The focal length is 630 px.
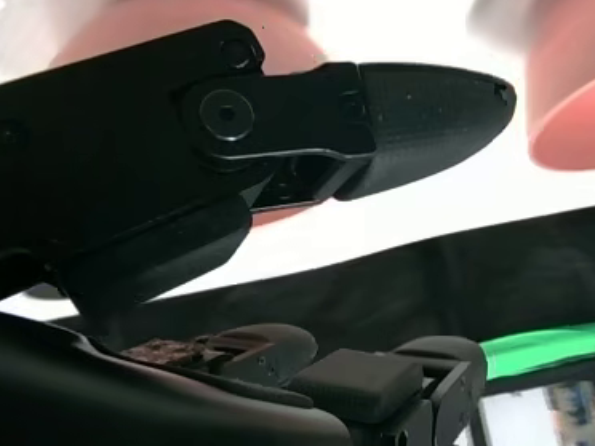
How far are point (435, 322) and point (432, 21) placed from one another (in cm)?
66.4

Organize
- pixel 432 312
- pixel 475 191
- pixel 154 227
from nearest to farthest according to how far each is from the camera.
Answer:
pixel 154 227 < pixel 475 191 < pixel 432 312

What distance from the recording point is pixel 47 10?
22.4 centimetres

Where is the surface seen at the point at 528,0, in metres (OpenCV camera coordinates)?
(0.099, -0.095, 0.266)

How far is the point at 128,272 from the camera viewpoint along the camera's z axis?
0.261 feet

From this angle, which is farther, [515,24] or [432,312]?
[432,312]

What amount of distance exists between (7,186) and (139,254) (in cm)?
1.6

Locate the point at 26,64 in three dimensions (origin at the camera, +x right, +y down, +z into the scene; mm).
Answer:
(-99, -58, 248)

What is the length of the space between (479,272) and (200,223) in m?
0.830

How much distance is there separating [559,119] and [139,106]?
25.0 centimetres

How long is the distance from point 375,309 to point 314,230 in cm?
42.7

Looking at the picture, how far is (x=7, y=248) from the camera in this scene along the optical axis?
0.243ft

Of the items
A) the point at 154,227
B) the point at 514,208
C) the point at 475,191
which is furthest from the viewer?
the point at 514,208

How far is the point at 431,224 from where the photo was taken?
540mm

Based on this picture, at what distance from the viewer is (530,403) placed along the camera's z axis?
1.988 m

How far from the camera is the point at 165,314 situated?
887 mm

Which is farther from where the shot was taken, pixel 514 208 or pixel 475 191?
pixel 514 208

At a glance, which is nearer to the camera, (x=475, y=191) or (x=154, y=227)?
(x=154, y=227)

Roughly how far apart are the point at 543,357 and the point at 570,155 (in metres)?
0.680

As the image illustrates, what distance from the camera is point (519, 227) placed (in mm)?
869

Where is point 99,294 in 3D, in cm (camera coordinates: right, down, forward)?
(-2.4, 0.9, 7.9)

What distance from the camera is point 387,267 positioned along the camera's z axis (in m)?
0.903

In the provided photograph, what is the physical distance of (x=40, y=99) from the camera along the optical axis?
0.079 m
